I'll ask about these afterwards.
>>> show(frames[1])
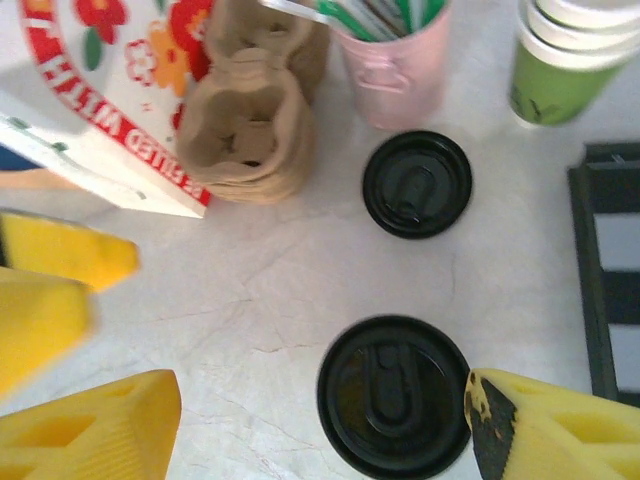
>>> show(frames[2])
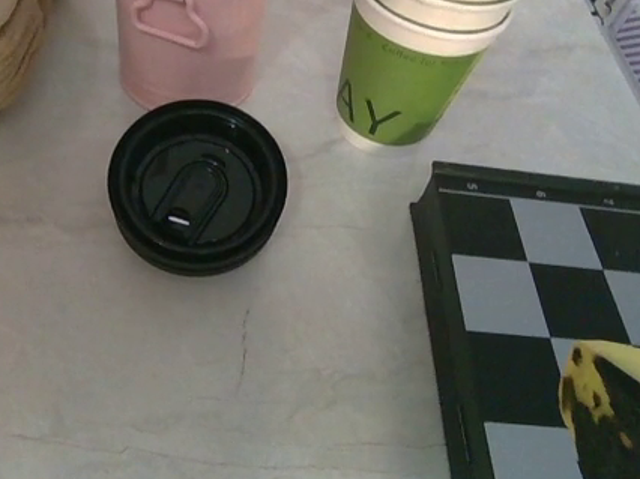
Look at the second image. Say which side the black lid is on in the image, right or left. Left
